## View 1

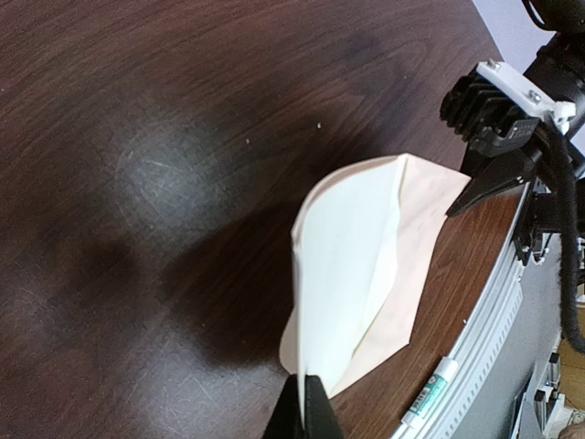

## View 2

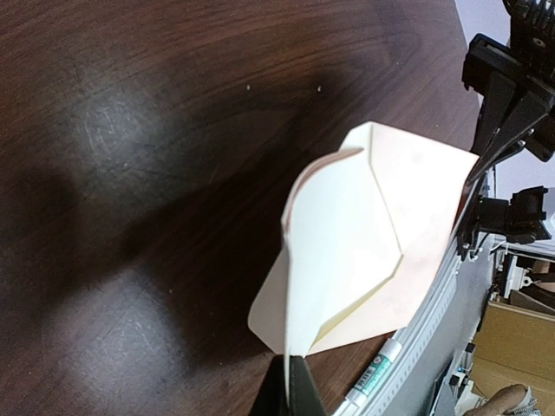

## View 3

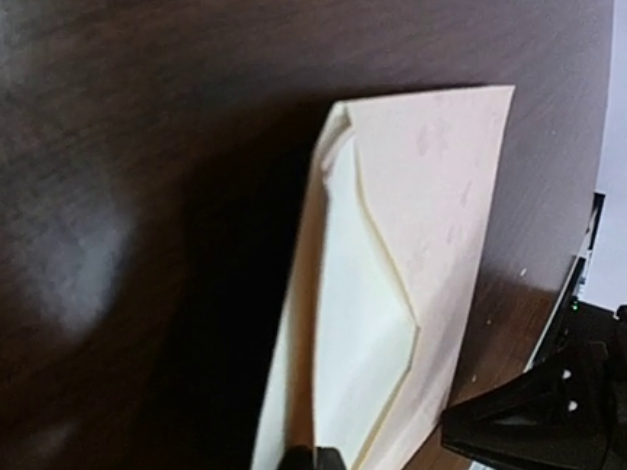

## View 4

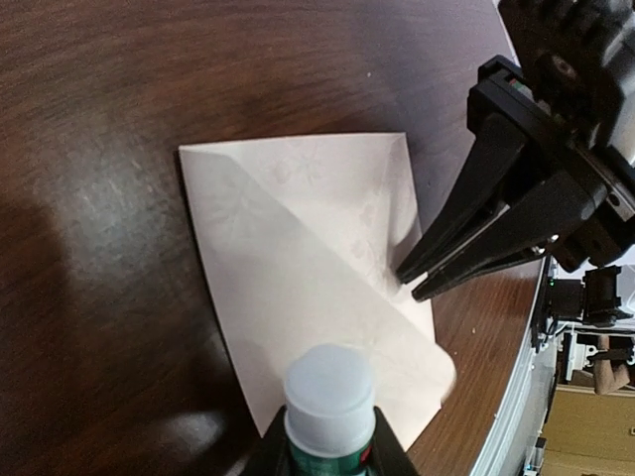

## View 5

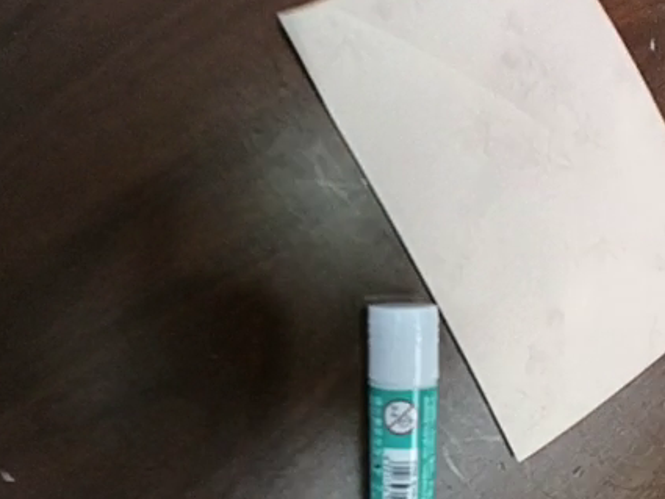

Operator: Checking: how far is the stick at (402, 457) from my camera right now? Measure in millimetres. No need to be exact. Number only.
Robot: 140
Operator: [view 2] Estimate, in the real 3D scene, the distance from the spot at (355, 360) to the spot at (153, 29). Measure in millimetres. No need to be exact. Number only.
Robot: 305
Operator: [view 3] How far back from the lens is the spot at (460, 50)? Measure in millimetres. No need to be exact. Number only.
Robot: 135
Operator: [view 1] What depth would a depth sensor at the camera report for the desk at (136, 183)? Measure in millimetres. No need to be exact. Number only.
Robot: 150
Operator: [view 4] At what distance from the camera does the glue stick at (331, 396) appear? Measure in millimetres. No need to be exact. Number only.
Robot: 55
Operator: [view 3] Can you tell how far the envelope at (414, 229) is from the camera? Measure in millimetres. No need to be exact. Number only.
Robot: 134
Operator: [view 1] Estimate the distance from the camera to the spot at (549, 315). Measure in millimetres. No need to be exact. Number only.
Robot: 519
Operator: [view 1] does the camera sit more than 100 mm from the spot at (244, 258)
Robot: yes
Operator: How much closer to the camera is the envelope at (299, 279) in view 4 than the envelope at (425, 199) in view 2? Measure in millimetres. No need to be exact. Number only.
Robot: 48
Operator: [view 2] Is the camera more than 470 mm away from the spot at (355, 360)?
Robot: no
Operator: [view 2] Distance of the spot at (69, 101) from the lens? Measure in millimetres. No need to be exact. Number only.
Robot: 92
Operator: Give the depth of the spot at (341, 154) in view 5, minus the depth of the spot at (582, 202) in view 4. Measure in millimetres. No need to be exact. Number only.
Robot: 64
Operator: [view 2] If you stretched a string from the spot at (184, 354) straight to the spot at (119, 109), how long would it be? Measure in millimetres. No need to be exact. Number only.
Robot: 128
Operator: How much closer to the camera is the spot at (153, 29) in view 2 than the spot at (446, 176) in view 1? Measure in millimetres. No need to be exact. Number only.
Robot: 65
